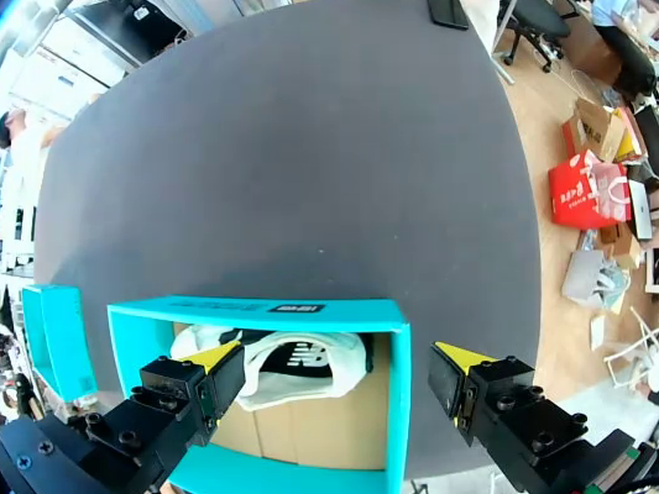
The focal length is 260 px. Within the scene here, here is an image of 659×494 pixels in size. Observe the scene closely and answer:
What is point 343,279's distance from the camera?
34.3 cm

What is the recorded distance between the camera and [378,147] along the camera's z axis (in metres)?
0.348

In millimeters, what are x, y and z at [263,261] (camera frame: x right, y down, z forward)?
(-93, 20, 364)

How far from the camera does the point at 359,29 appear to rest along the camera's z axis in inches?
14.54

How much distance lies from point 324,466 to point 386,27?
790 mm

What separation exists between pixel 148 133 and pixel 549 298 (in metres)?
1.630

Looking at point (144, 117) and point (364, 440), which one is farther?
point (144, 117)

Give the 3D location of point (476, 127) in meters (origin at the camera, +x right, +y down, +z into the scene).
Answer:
(0.224, -0.184, 0.325)

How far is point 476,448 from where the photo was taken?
0.284 m

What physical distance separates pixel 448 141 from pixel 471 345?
29.4cm

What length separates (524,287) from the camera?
298 mm

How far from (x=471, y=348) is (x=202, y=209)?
0.462m

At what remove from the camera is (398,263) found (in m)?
0.333

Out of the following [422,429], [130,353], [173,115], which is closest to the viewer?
[130,353]

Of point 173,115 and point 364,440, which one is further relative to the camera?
point 173,115

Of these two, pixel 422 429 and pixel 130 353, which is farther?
pixel 422 429

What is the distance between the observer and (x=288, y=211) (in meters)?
0.363

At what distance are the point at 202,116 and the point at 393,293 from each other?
0.453 metres

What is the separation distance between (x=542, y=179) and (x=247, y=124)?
1343 millimetres

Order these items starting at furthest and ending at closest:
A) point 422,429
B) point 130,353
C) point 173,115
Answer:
1. point 173,115
2. point 422,429
3. point 130,353

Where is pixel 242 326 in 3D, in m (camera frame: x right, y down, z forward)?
(-0.077, 0.070, 0.216)

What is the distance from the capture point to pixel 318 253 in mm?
351

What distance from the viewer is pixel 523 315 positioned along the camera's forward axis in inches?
11.61
